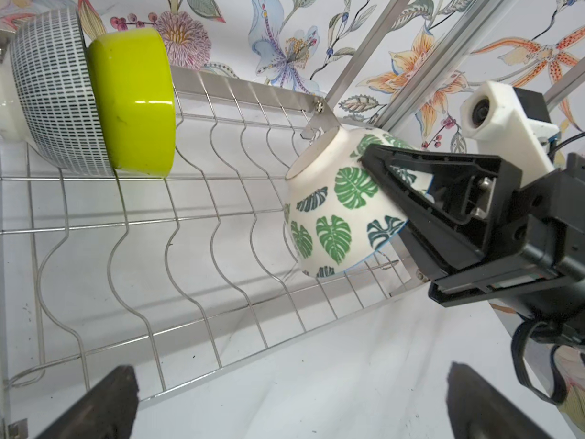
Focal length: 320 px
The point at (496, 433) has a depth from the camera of 76 millimeters.
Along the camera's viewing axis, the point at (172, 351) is 254 millimeters out.
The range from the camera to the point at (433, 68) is 625 millimeters.
